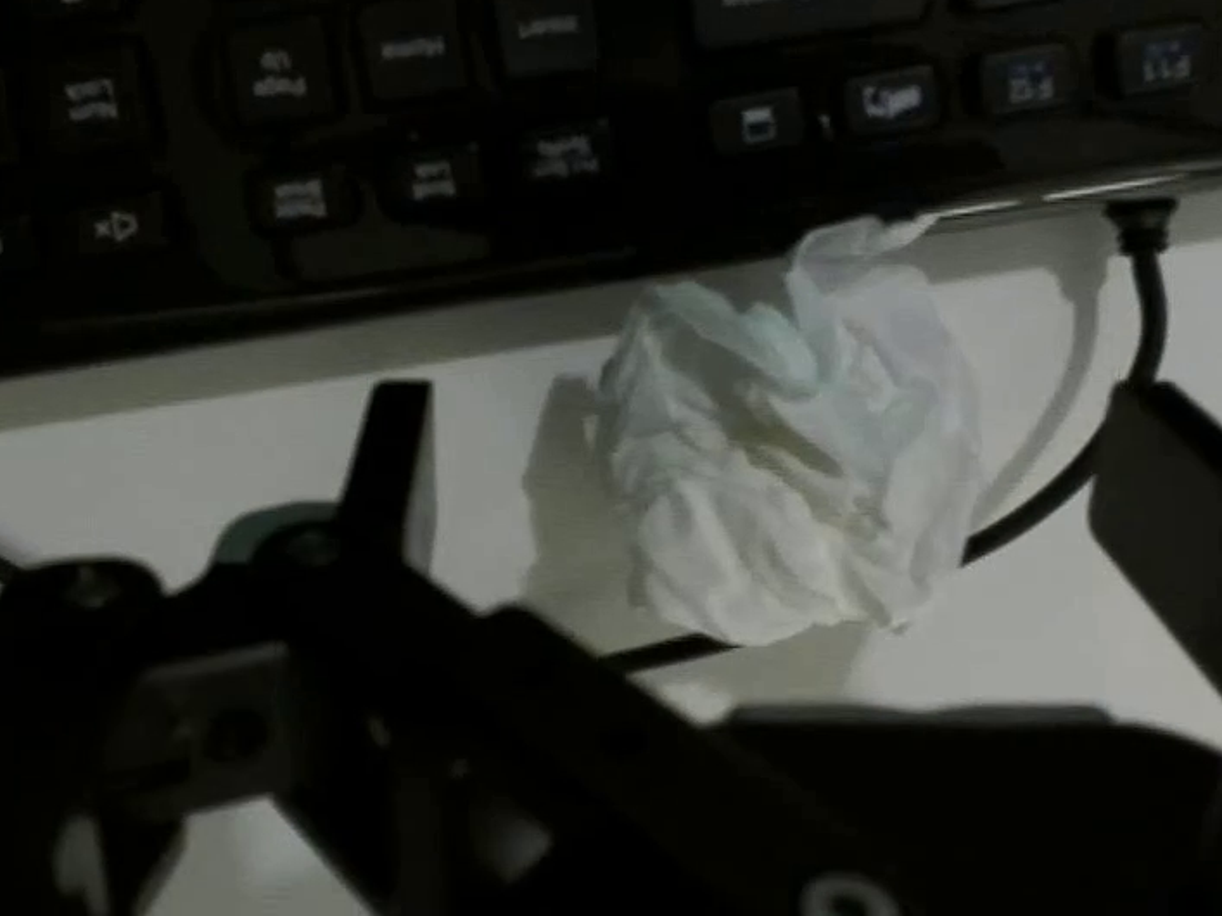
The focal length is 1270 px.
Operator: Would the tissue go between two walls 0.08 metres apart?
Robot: Yes
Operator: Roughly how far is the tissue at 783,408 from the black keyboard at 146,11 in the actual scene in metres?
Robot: 0.105
